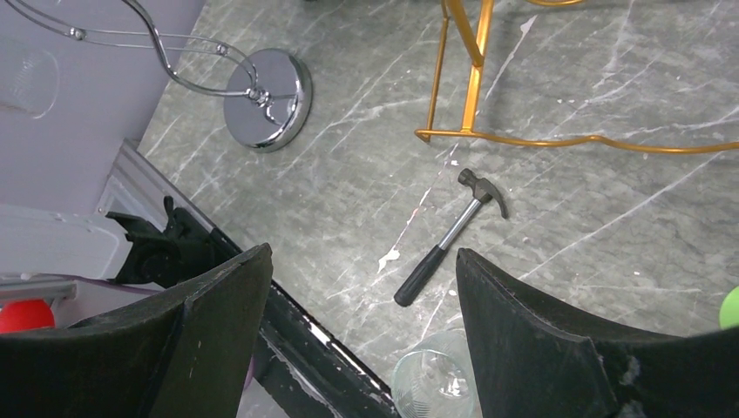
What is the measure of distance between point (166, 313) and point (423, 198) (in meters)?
0.369

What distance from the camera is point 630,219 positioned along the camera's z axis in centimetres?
34.6

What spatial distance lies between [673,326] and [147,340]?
1.327 ft

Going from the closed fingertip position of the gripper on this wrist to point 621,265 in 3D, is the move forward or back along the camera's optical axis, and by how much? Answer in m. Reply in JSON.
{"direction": "forward", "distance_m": 0.197}

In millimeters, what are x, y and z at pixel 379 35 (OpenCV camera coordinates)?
(4, -217, 476)

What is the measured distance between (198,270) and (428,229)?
0.326 metres

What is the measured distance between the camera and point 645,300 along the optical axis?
0.337 metres

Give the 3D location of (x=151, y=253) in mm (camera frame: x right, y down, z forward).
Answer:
(-270, 56, 451)

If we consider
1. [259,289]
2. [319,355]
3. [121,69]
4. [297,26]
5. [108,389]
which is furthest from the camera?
[121,69]

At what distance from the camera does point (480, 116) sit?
41.3 centimetres

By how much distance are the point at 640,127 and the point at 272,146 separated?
42.7 cm

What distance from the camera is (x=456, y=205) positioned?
0.417 meters

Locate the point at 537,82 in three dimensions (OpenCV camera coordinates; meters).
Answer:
(0.168, -0.130, 0.392)

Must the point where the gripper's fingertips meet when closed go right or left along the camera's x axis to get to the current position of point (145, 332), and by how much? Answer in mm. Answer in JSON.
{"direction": "left", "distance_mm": 37}

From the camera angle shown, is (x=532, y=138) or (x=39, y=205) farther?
(x=39, y=205)

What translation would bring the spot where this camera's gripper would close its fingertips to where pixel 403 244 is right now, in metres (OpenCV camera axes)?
(0.038, 0.024, 0.289)

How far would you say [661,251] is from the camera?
1.098 ft

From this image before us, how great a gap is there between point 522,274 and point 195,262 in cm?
42.0

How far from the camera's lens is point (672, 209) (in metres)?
0.334

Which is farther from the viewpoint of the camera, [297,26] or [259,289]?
[297,26]

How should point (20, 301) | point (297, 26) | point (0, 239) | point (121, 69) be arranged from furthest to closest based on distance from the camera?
point (20, 301)
point (121, 69)
point (297, 26)
point (0, 239)

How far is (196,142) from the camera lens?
1.979 feet

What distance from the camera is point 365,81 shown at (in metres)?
0.479

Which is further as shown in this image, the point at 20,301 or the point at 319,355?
the point at 20,301

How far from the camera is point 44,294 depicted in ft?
2.230

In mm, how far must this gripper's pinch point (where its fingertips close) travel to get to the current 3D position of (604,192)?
307

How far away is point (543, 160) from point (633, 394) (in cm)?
36.6
